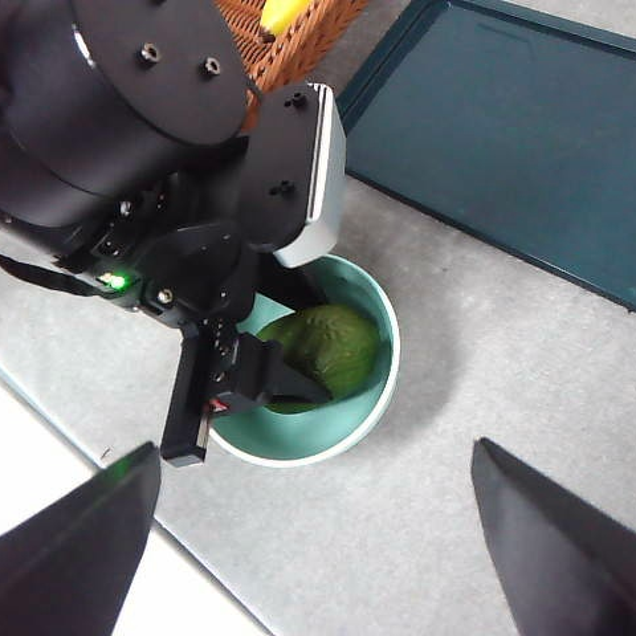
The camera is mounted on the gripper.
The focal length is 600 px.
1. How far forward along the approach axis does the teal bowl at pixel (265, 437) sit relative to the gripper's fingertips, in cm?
18.0 cm.
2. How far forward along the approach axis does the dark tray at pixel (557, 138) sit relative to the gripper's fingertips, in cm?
28.5 cm.
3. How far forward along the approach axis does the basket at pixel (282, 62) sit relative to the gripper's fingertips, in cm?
32.2 cm.
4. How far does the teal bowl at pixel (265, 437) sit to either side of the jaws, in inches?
Left 1.1 in.
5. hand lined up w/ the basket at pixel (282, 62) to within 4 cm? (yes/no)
No.
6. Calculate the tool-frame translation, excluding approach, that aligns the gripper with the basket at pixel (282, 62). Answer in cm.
Left 2.1 cm, up 8.5 cm.
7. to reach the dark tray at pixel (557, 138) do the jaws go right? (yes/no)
Yes.
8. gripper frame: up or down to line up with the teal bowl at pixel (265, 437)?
Down.
